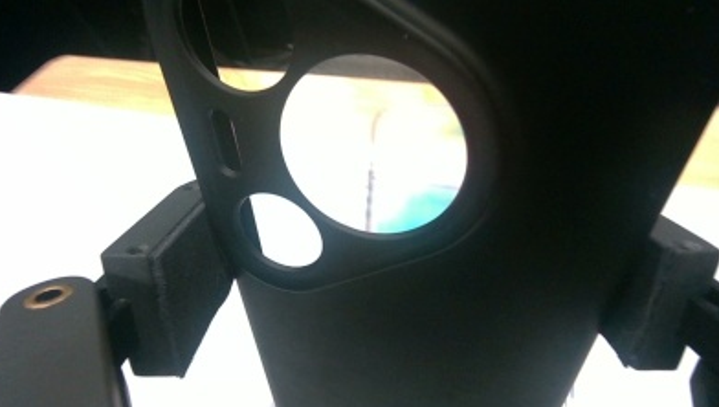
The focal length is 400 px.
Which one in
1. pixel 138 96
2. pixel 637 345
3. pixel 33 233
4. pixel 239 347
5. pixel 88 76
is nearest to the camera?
pixel 637 345

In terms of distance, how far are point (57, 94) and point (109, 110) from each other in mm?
140

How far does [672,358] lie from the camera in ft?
0.24

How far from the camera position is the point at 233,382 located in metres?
0.23

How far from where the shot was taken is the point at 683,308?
0.234 feet

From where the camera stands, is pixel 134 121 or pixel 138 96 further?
pixel 138 96

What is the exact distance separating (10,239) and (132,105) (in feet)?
0.62

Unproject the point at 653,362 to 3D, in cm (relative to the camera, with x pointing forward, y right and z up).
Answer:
(7.4, 5.6, -3.0)

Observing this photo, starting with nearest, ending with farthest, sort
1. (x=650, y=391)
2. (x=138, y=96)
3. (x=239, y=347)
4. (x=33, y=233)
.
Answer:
(x=650, y=391) < (x=239, y=347) < (x=33, y=233) < (x=138, y=96)

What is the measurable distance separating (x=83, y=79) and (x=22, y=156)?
0.16 m

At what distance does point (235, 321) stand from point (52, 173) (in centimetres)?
26.6

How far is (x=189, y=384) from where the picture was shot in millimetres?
233

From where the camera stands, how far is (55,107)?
44.4 cm

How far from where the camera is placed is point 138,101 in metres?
0.45

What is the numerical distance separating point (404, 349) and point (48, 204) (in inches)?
15.30

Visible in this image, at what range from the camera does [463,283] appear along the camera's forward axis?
0.08 metres

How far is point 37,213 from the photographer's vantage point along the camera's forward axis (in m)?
0.35

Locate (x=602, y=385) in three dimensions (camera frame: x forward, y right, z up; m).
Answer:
(0.190, 0.117, -0.088)

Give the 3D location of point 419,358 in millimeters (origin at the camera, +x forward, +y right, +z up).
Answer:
(89, 13, -35)

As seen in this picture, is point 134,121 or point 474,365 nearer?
point 474,365

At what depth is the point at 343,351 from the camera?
0.09 meters

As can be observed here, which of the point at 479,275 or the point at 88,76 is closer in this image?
the point at 479,275
